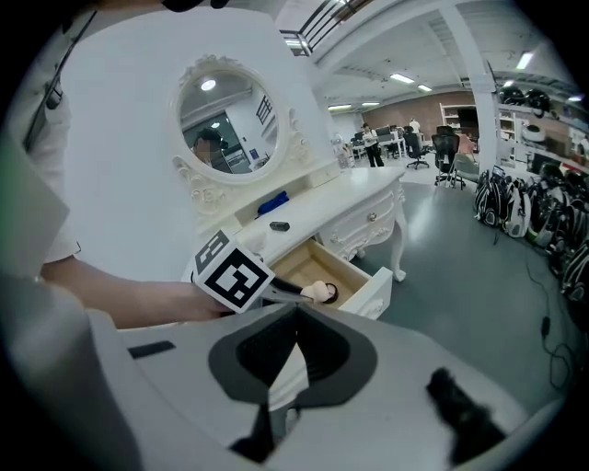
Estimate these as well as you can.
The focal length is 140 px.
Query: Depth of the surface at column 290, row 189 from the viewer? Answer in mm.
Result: 699mm
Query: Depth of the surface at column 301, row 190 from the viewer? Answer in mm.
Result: 709mm
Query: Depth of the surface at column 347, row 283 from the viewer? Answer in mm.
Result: 324mm
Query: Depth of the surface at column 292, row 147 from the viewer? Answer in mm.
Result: 649mm
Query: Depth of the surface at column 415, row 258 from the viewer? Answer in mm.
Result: 934mm
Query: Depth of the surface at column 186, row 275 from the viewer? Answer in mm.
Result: 430mm
